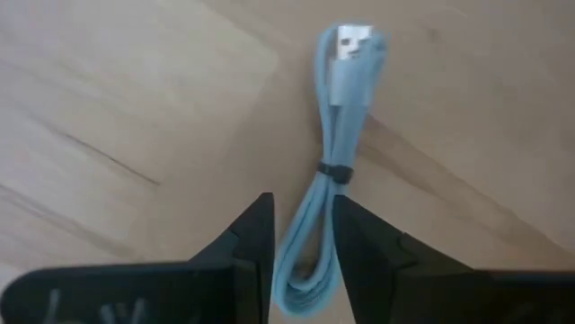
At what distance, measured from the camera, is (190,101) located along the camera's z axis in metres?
0.12

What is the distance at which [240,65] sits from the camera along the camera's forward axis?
11.8 centimetres

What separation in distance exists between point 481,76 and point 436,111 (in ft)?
0.09

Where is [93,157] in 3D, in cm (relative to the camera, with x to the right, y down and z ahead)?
(-7.5, -0.1, 11.3)

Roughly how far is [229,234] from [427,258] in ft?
0.15

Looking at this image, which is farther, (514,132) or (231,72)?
(514,132)

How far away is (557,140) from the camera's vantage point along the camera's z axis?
145mm

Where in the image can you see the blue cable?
[328, 142]

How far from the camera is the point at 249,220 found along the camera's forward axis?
78 mm

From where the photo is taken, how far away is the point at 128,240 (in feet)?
0.39

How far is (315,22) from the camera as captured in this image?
121 mm

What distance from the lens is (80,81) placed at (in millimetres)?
109

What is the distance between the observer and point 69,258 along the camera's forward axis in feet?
0.38

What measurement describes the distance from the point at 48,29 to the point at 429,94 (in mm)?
155

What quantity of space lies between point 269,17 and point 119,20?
0.06 m

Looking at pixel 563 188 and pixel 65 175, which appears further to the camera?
pixel 563 188

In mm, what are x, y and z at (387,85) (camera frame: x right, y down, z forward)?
(45, -33, 128)
